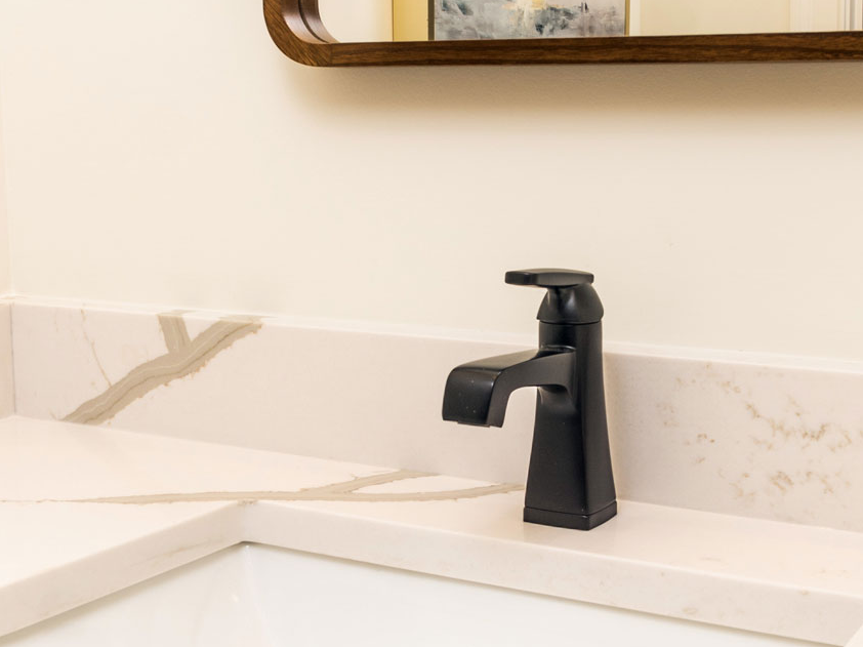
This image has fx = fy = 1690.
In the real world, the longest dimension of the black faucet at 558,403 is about 14.6 cm.
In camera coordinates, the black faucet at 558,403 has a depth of 96.1 cm.
